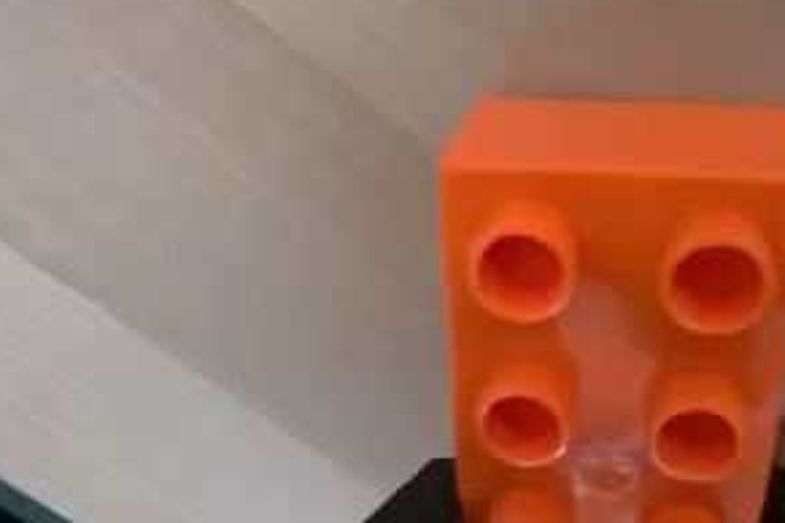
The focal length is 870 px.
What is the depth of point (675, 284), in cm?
7.4
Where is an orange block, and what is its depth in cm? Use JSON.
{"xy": [627, 208], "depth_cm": 7.3}
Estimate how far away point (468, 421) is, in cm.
8.6
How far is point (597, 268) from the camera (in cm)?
7.6
